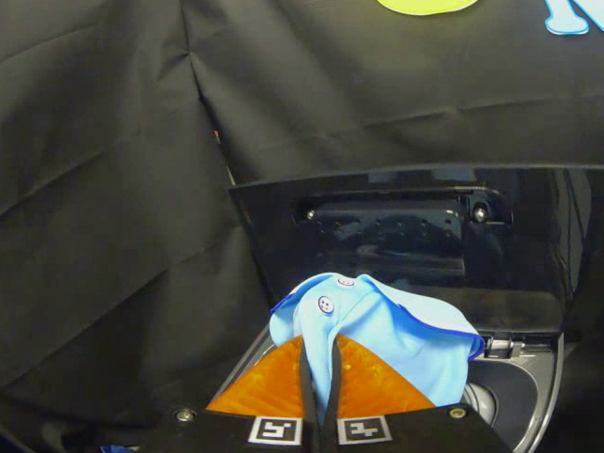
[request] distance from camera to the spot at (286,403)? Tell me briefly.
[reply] The camera is 8.5 cm from the spot at (286,403).
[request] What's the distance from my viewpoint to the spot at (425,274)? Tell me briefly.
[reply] Roughly 27.5 cm from the viewpoint.
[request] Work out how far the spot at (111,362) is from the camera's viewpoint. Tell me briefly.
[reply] That's 60.1 cm.
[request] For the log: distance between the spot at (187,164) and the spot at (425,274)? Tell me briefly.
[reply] Roughly 61.8 cm in a straight line.
